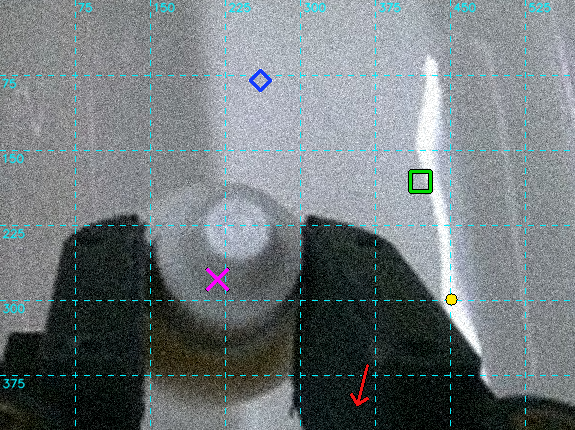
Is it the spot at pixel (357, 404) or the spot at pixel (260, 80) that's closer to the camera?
the spot at pixel (357, 404)
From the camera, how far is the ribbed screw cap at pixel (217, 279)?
approximately 9.7 cm
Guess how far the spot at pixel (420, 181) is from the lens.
approximately 27.0 cm
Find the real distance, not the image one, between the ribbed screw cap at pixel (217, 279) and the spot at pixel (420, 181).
approximately 18.1 cm
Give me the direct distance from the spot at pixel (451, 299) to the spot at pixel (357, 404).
approximately 18.5 cm
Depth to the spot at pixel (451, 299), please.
approximately 26.3 cm
